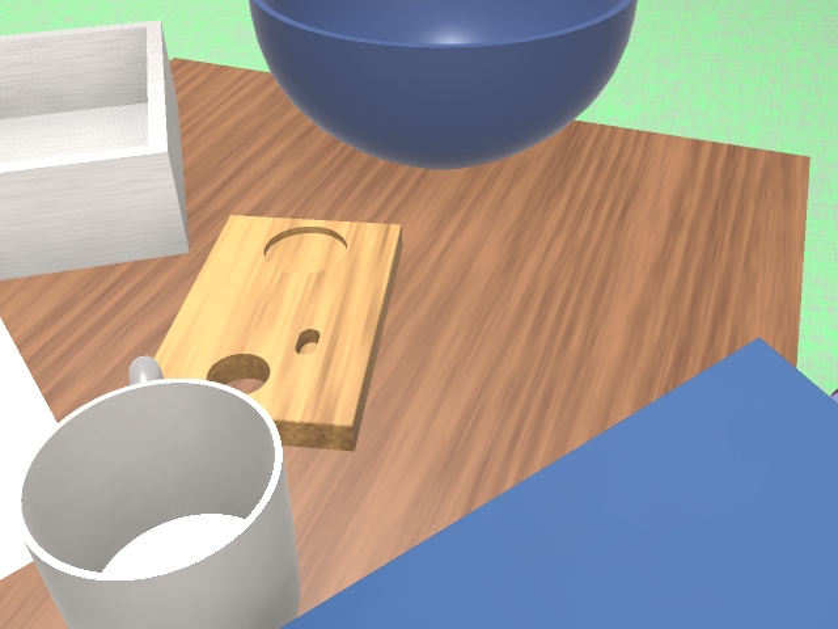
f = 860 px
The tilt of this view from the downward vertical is 51 deg.
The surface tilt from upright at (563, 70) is 6 deg.
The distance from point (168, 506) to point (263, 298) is 114 mm.
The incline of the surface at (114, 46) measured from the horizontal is 90 deg.
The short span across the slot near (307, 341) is 9 mm.
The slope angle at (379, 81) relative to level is 84 deg.
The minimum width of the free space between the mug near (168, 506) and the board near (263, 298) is 13 mm.
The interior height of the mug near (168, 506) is 64 mm.
